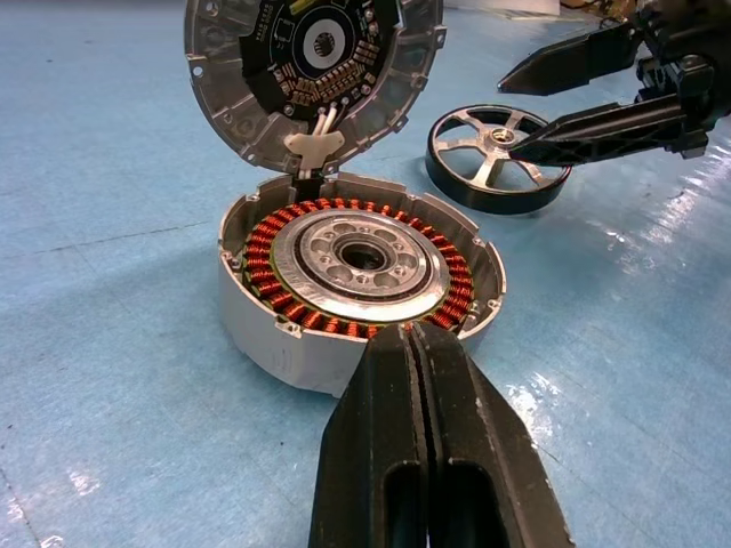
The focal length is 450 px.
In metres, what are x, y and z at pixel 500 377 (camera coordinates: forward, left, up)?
(0.160, -0.048, -0.034)

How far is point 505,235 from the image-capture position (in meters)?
0.235

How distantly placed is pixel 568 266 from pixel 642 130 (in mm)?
69

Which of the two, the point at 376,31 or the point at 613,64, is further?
the point at 613,64

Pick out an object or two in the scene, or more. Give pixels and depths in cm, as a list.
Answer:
- lid [314, 69]: 14.9 cm

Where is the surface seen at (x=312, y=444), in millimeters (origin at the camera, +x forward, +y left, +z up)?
(127, 15, -46)

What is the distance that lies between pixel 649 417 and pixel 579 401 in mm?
27

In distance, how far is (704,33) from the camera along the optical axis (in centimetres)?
19.3

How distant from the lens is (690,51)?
195 mm

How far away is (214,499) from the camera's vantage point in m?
0.111

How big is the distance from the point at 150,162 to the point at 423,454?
20.9 centimetres

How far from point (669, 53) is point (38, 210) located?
277 millimetres

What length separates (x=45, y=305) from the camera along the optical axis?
14.3 centimetres

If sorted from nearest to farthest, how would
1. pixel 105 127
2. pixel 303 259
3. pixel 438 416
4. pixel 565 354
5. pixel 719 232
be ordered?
pixel 438 416, pixel 303 259, pixel 565 354, pixel 105 127, pixel 719 232

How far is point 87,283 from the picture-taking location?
0.154 meters

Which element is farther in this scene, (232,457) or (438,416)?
(232,457)

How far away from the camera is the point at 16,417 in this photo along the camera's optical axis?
0.116m

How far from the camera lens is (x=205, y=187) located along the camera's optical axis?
0.692 feet
